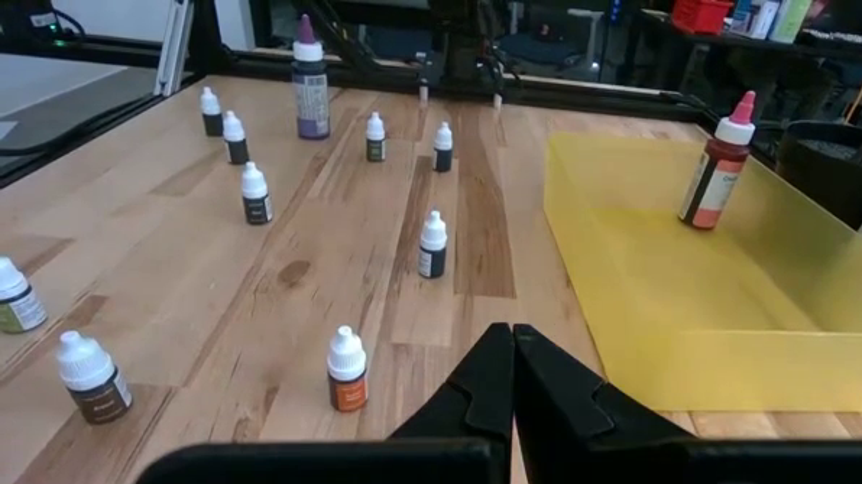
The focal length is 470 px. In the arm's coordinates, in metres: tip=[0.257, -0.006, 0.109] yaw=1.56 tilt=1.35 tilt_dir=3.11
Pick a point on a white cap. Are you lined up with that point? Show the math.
White cap: pixel (344, 354)
Going straight down, the gripper lands: below the image
Gap right in the image ≈ -0.059 m
Gap up in the image ≈ 0.082 m
Image right, in the arm's axes = (cos(yaw), sin(yaw)) = (cos(1.56), sin(1.56)) = (0.011, 1.000)
Image up, in the arm's axes = (-sin(yaw), cos(yaw)) = (-1.000, 0.011)
Move = gap right × image right + gap up × image up = -0.059 × (0.011, 1.000) + 0.082 × (-1.000, 0.011) = (-0.083, -0.058) m
New position = tip + move = (0.257, -0.006) + (-0.083, -0.058) = (0.174, -0.064) m
Distance to move = √((-0.083)² + (-0.058)²) = 0.101 m
Lined up (within 0.02 m)? 0.101 ≥ 0.02, so no
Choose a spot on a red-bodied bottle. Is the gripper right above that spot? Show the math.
Red-bodied bottle: pixel (725, 156)
Going straight down, the gripper lands: below the image
Gap right in the image ≈ 0.222 m
Gap up in the image ≈ 0.301 m
Image right, in the arm's axes = (cos(yaw), sin(yaw)) = (cos(1.56), sin(1.56)) = (0.011, 1.000)
Image up, in the arm's axes = (-sin(yaw), cos(yaw)) = (-1.000, 0.011)
Move = gap right × image right + gap up × image up = 0.222 × (0.011, 1.000) + 0.301 × (-1.000, 0.011) = (-0.299, 0.225) m
New position = tip + move = (0.257, -0.006) + (-0.299, 0.225) = (-0.042, 0.219) m
Distance to move = √((-0.299)² + 0.225²) = 0.374 m
Lined up (within 0.02 m)? 0.374 ≥ 0.02, so no
